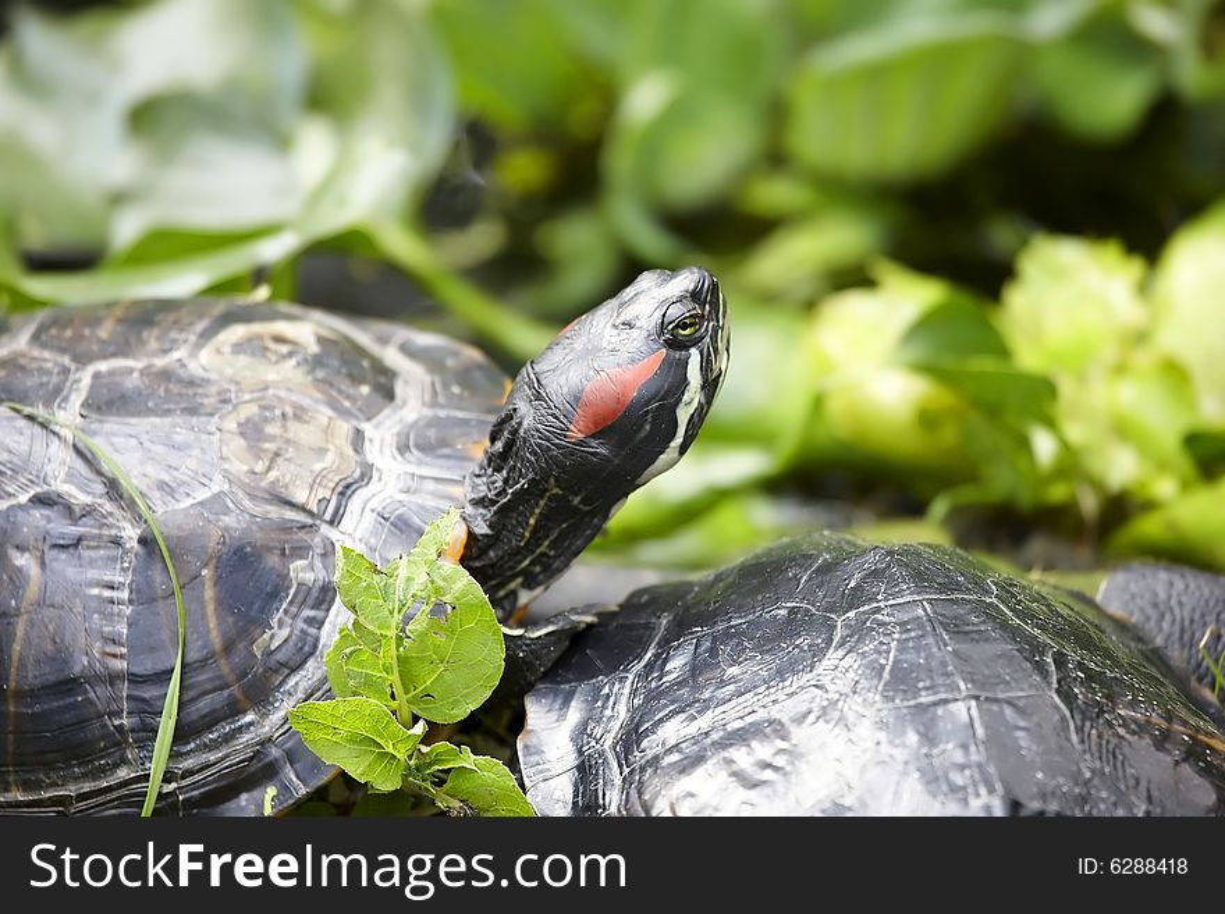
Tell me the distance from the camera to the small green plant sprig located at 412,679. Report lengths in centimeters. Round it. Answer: 37 centimetres
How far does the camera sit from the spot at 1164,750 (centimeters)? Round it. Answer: 35 centimetres
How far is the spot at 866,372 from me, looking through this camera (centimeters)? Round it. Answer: 52 centimetres
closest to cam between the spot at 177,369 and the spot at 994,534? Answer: the spot at 177,369
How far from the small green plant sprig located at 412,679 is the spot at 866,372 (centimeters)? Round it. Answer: 21 centimetres
